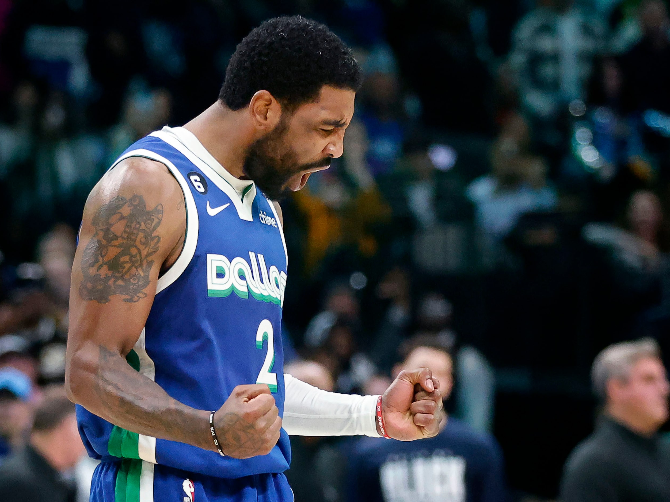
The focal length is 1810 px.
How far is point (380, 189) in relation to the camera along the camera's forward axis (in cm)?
1926

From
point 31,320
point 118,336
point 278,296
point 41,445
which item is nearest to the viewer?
point 118,336

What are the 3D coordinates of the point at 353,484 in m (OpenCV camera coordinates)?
(0.11, 1.42, 10.97)

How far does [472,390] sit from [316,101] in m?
10.3

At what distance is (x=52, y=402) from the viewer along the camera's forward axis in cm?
1074

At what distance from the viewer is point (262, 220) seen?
220 inches

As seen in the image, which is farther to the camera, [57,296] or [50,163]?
[50,163]

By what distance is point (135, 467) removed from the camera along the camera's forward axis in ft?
16.4

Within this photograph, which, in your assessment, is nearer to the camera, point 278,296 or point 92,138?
point 278,296

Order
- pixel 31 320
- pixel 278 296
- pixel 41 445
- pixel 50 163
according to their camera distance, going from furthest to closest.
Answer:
pixel 50 163
pixel 31 320
pixel 41 445
pixel 278 296

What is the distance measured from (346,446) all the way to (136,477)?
9.10 m

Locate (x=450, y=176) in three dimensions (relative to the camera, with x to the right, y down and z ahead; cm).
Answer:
(123, -79, 1928)

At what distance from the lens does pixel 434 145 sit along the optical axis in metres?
21.0

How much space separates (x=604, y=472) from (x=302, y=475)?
8.92 feet

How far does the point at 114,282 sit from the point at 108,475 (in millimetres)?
754

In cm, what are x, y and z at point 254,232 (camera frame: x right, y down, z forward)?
(-24, -6, 540)

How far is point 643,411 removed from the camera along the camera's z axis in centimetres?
1066

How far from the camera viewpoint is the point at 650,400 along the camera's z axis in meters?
10.7

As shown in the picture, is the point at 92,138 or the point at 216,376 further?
the point at 92,138

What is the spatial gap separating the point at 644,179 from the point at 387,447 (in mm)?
6546

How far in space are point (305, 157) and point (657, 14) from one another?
14560 millimetres

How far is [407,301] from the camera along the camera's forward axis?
17233 millimetres

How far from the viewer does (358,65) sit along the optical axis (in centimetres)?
549
